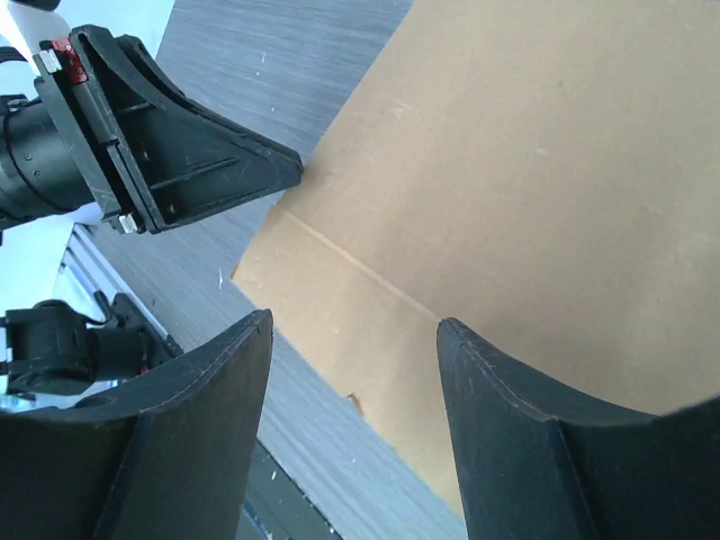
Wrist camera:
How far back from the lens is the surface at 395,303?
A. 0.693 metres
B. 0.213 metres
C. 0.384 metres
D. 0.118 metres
B

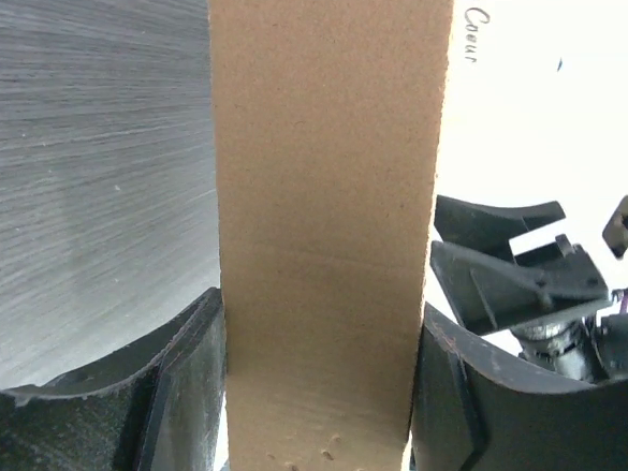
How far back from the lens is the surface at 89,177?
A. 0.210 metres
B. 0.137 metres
A

